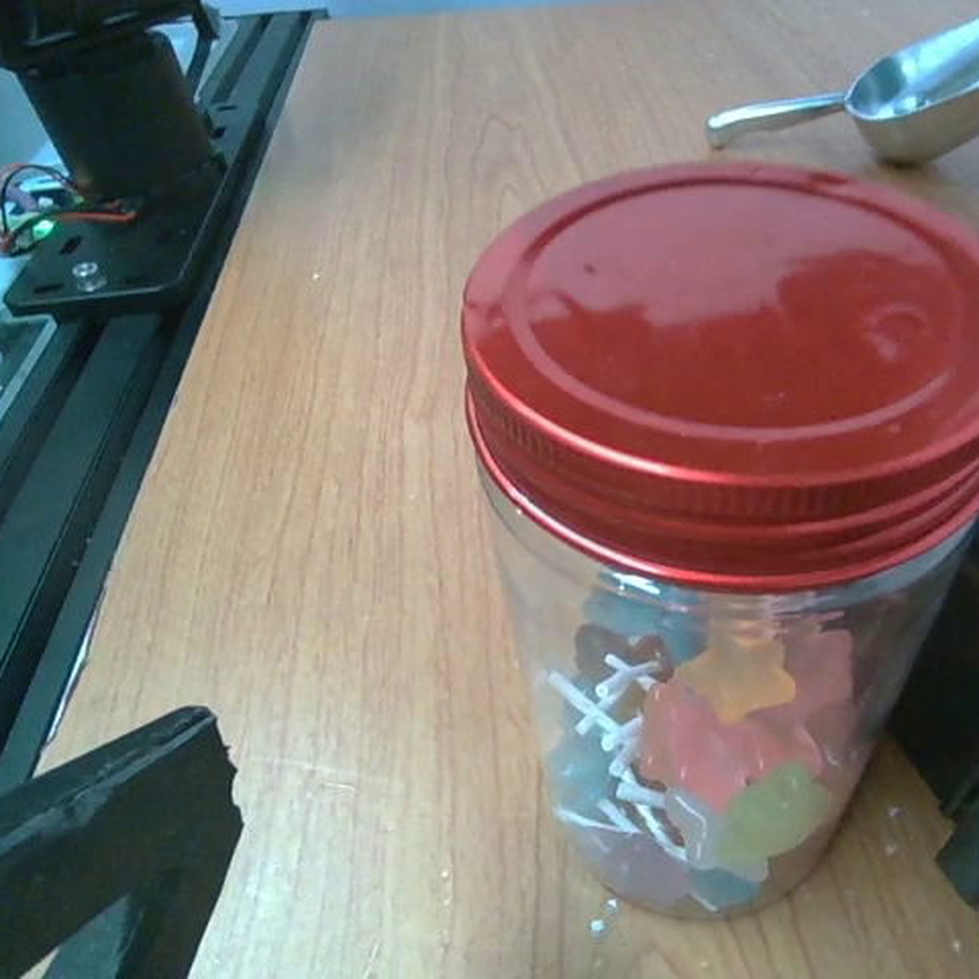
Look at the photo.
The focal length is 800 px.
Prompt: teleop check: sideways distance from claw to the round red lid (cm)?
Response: 1.3 right

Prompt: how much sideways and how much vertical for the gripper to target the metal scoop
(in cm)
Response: 15.2 right and 8.2 up

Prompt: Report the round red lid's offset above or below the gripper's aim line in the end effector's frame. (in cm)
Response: 4.8 up

